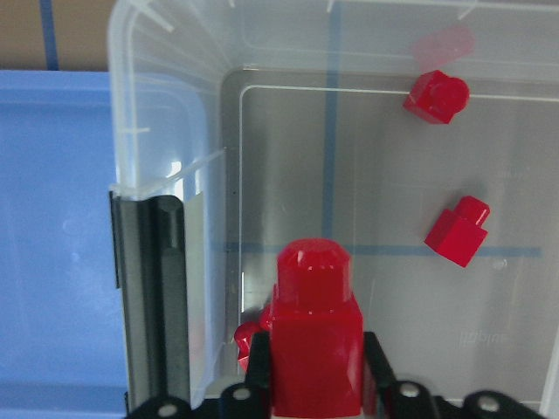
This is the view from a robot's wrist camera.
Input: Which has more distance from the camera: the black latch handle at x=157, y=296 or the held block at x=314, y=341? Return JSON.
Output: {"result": "black latch handle"}
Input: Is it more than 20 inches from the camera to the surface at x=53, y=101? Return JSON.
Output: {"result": false}
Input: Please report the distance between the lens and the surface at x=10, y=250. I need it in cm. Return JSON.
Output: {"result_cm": 37.9}
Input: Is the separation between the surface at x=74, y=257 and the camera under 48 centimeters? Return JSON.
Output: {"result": true}
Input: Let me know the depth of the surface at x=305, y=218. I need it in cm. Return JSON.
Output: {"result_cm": 37.3}
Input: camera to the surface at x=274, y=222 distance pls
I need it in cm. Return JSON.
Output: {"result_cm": 37.4}
